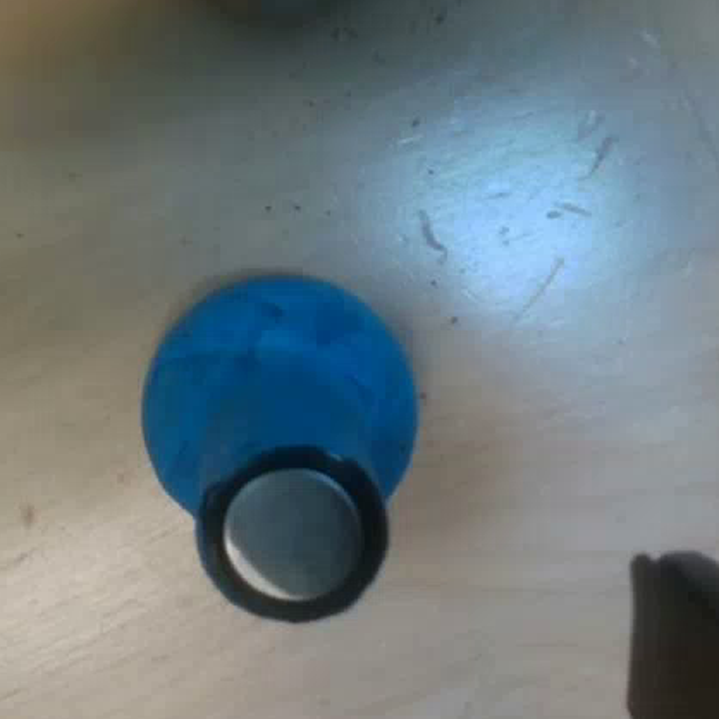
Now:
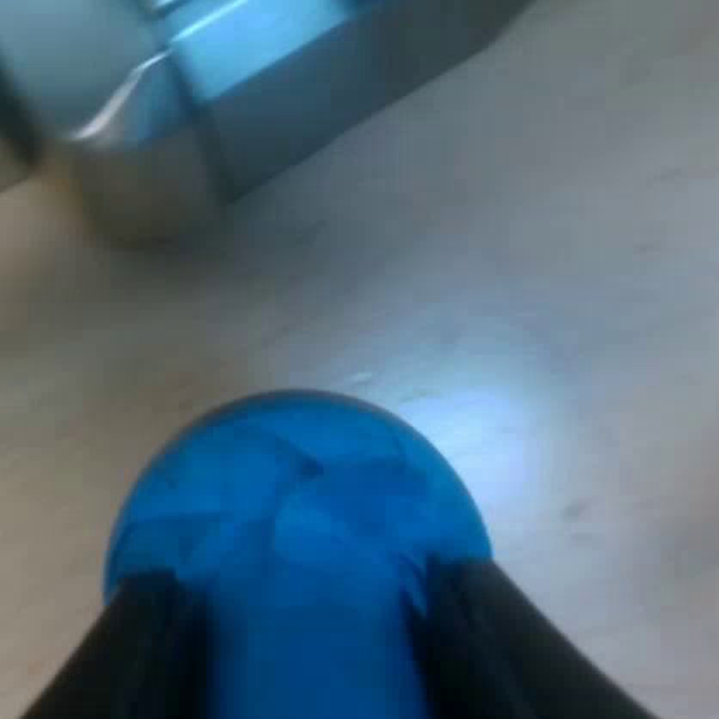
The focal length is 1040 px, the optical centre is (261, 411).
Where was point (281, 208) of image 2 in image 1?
out of view
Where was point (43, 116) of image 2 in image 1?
out of view
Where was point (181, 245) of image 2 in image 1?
[297, 16]
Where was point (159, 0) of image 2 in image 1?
out of view
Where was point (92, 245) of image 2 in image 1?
[193, 10]
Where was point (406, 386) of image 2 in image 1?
[543, 200]
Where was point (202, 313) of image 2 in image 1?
[315, 102]
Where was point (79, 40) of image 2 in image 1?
out of view
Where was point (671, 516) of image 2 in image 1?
out of view
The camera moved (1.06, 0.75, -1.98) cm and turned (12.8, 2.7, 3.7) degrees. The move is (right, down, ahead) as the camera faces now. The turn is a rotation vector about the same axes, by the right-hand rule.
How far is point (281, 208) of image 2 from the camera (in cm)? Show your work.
Match in image 1: out of view, so can't triangulate
Estimated depth ≈ 21.3 cm
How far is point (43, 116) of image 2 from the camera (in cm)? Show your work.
Match in image 1: out of view, so can't triangulate
Estimated depth ≈ 16.2 cm
